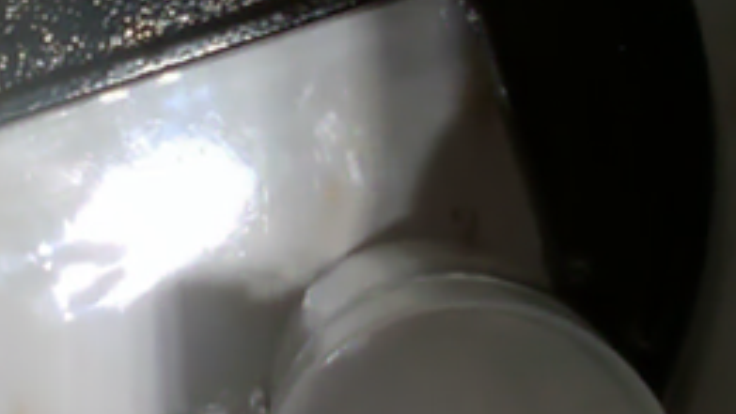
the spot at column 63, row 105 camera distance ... 27.2 centimeters
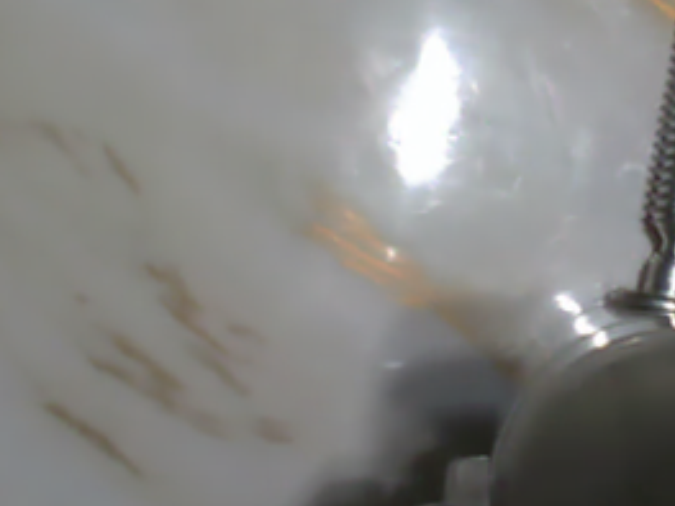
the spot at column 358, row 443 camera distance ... 27.8 centimeters
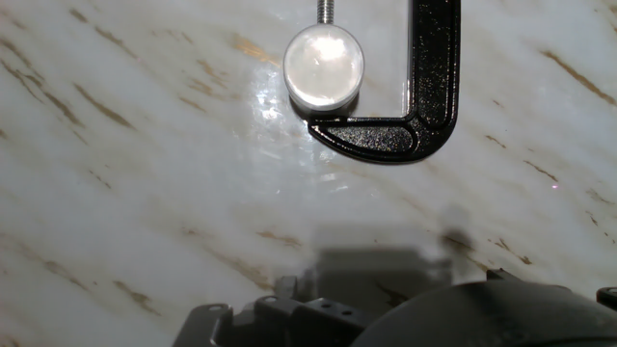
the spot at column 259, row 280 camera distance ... 42.4 centimeters
